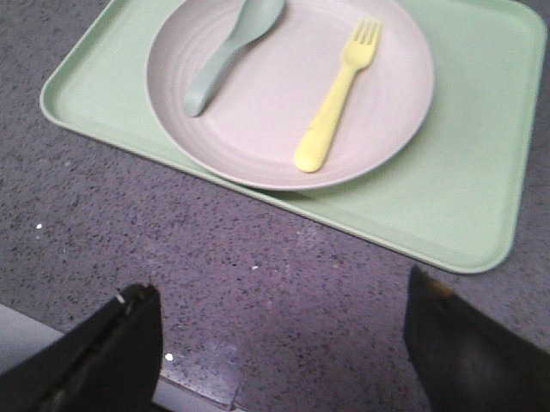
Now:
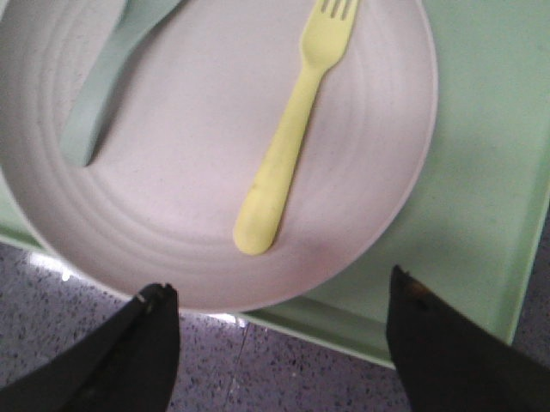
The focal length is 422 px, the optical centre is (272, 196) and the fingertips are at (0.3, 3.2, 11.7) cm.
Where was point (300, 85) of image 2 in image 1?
[341, 75]
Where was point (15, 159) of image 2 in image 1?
[157, 104]
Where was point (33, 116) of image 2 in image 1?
[168, 85]
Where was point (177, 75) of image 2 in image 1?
[260, 71]
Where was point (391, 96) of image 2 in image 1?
[403, 87]
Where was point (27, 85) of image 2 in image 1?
[167, 69]
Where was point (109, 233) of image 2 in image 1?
[210, 154]
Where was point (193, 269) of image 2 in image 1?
[265, 177]
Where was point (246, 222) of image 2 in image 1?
[303, 149]
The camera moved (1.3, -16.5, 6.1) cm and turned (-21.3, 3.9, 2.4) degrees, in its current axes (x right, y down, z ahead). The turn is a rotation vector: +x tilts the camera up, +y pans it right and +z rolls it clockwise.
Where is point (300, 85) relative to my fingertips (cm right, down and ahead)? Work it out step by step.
Same point in image 1: (341, 75)
Lens distortion: small
Corrected for the turn = (341, 75) rotated by (21.3, -3.9, -2.4) degrees = (313, -126)
Shift in y = -126 - 85 = -211 px
Pixels from centre = -126 - 196 = -322 px
Depth = (focal length * move down - pixels from centre * move ahead) / shift = (422 * (-16.5) - (-322) * 6.1) / (-211) = (-6963 - (-1964.2)) / (-211) = -4998.8 / (-211) = 23.7 cm
Right of the camera = (x - centre x) * depth / focal length = (300 - 272) * 23.7 / 422 = 1.6 cm
Down from the camera = (y - centre y) * depth / focal length = (85 - 196) * 23.7 / 422 = -6.2 cm
From the fingertips = (right, down, depth) - fingertips = (1.6, -6.2, 23.7) - (0.3, 3.2, 11.7) = (1.3, -9.4, 12.0) cm
Between the fingers? no
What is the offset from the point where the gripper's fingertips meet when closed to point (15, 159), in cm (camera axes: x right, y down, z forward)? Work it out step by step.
Same point in image 1: (157, 104)
Lens distortion: small
Corrected for the turn = (157, 104) rotated by (21.3, -3.9, -2.4) degrees = (94, -82)
Shift in y = -82 - 159 = -241 px
Pixels from centre = -82 - 196 = -278 px
Depth = (focal length * move down - pixels from centre * move ahead) / shift = (422 * (-16.5) - (-278) * 6.1) / (-241) = (-6963 - (-1695.8)) / (-241) = -5267.2 / (-241) = 21.9 cm
Right of the camera ~ -13.2 cm
Down from the camera ~ -1.9 cm
From the fingertips = (right, down, depth) - fingertips = (-13.2, -1.9, 21.9) - (0.3, 3.2, 11.7) = (-13.5, -5.1, 10.2) cm
Between the fingers? no
